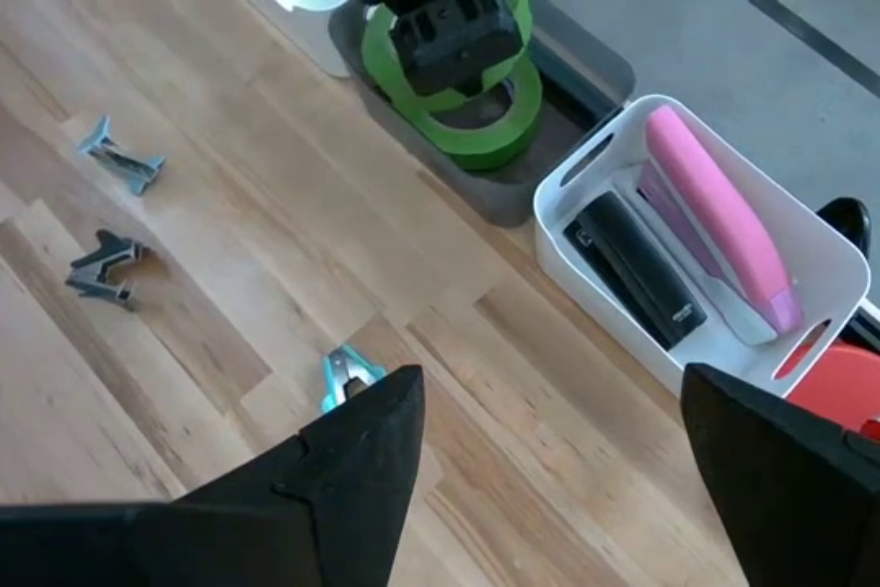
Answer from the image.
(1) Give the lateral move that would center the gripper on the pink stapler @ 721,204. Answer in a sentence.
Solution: Seen from the wrist camera, the pink stapler @ 721,204 is offset from the fingertips by 12.8 cm right.
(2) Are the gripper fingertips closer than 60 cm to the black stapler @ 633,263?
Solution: yes
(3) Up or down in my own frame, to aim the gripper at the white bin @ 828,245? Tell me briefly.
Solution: The gripper should go down.
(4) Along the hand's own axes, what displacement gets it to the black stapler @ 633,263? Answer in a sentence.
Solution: It's 7.4 cm right, 5.4 cm down and 25.9 cm forward in the gripper's frame.
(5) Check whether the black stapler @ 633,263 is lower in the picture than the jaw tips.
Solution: No.
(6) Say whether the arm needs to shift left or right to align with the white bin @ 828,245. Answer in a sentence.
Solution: Relative to the gripper, the white bin @ 828,245 is on the right.
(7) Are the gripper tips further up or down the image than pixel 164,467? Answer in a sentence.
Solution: In the image, the gripper tips appear further up.
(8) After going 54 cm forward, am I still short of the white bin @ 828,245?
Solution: no
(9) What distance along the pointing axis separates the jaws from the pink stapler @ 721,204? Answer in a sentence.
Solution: The pink stapler @ 721,204 lies ahead of the gripper tips, along the gripper axis, by 25.2 cm.
